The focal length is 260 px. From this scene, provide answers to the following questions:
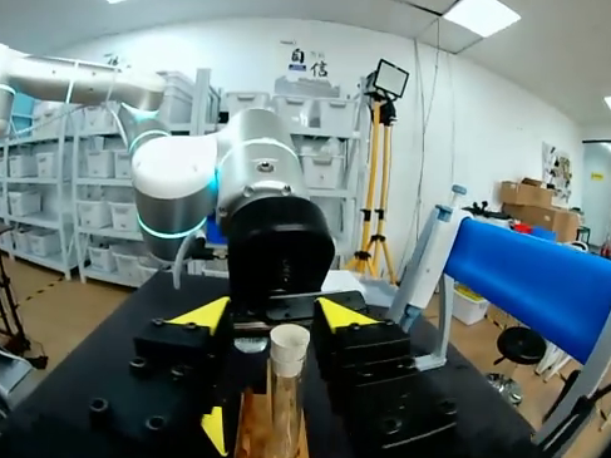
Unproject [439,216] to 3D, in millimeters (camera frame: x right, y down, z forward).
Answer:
(152, -11, 271)

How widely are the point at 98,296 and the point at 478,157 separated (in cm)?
404.9

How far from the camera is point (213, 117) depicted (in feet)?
6.266

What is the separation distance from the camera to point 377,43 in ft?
7.016

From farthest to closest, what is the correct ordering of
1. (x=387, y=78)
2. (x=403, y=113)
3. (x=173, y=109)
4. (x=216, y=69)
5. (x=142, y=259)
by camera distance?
(x=403, y=113), (x=216, y=69), (x=142, y=259), (x=173, y=109), (x=387, y=78)

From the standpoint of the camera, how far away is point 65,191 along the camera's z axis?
1837 millimetres

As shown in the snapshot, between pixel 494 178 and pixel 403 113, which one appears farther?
pixel 494 178

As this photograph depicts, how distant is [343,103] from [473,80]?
2063 millimetres

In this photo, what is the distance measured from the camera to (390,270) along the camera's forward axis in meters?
2.173

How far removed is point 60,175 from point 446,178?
12.293 feet

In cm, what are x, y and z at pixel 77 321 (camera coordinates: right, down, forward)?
(-155.7, 71.1, 125.3)

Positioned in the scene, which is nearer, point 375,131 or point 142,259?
point 375,131

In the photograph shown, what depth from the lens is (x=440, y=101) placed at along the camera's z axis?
7.683 ft

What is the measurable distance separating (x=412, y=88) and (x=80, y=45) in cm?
386.8

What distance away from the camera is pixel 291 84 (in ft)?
7.021

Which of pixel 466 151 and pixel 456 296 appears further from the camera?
pixel 466 151

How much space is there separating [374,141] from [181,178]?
1.616m

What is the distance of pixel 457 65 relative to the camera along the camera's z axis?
227.9 cm

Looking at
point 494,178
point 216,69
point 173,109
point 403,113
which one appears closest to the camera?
point 173,109

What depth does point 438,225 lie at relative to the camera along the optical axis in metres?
0.269

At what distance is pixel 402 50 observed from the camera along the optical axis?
7.157 feet

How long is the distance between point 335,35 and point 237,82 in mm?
1087

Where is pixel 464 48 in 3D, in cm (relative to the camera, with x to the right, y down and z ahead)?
(187.8, -192.6, 204.5)
